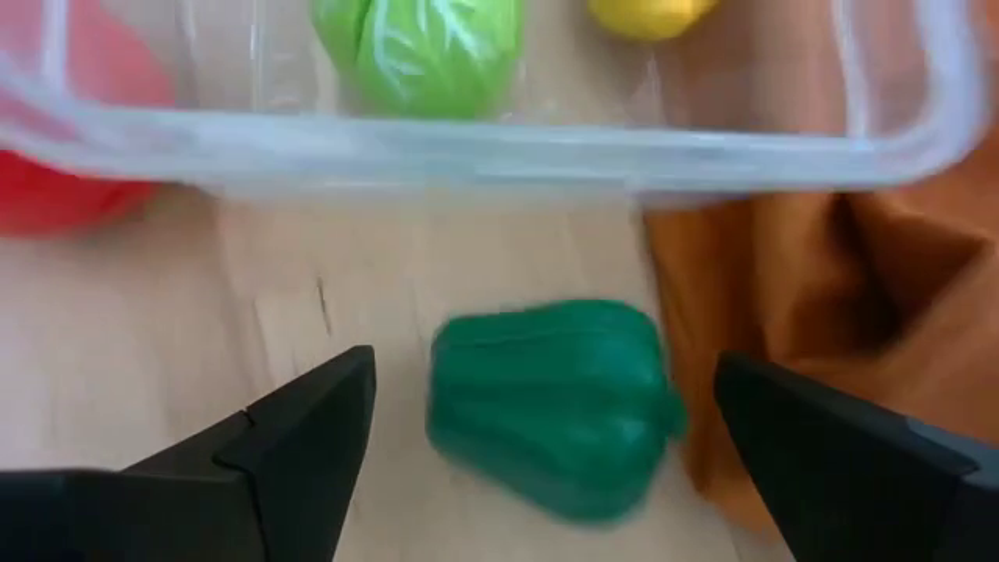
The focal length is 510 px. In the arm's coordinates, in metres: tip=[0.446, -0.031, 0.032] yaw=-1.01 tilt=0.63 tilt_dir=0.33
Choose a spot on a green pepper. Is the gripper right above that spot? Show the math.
Green pepper: at (556, 408)
Spot straight below the gripper: (545, 373)
Gap right in the picture ~ 0.000 m
Gap up in the picture ~ -0.007 m
Picture right, in the arm's axes = (cos(yaw), sin(yaw)) = (cos(-1.01), sin(-1.01)) = (0.532, -0.847)
Picture up, in the arm's axes = (-sin(yaw), cos(yaw)) = (0.847, 0.532)
Move = gap right * picture right + gap up * picture up = 0.000 * (0.532, -0.847) + (-0.007) * (0.847, 0.532) = (-0.006, -0.004) m
Goal = tip + move = (0.446, -0.031) + (-0.006, -0.004) = (0.440, -0.035) m
Distance to move = sqrt((-0.006)**2 + (-0.004)**2) = 0.007 m
Lined up (within 0.02 m)? 0.007 < 0.02, so yes
